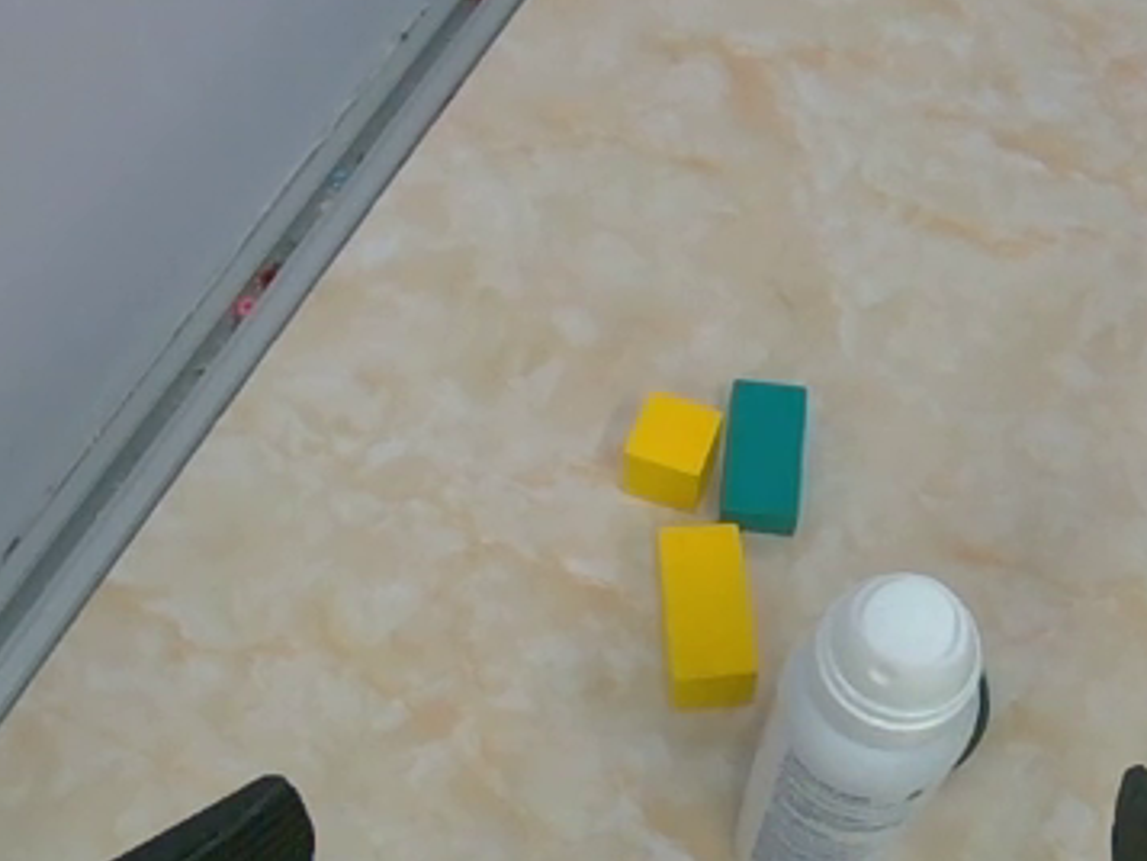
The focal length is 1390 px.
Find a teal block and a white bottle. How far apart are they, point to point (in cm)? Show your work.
Teal block: at (769, 406), depth ≈ 45.5 cm
White bottle: at (881, 673), depth ≈ 26.7 cm
Difference across the image ≈ 8.2 cm
Depth difference = 45.5 - 26.7 = 18.8 cm
Total distance = √(difference across the image² + depth difference²) = √(8.2² + 18.8²) = 20.5 cm
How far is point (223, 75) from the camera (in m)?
0.486
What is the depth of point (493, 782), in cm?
41.0
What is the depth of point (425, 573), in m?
0.437
